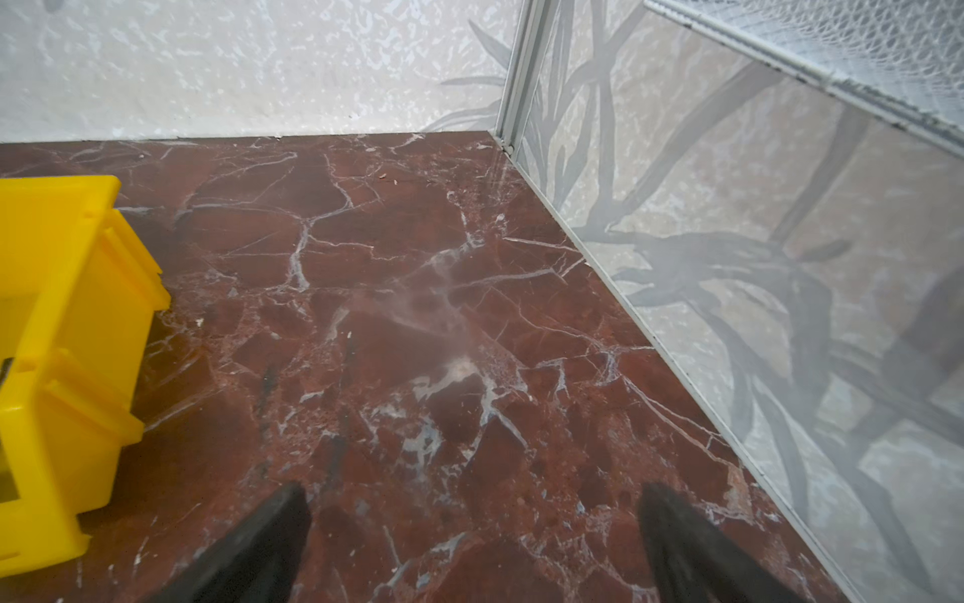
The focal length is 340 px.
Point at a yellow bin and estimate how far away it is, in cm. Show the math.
Position in the image: (82, 292)
Edges: (84, 176), (84, 551)
Size in the image = 551 - 176 = 375 px
Actual size ≈ 18.5 cm
Distance from the camera = focal length · actual size / size in the image = 340 · 18.5 / 375 = 16.8 cm
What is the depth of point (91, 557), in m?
0.16
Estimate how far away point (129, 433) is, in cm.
17.8
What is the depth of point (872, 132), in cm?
21.1
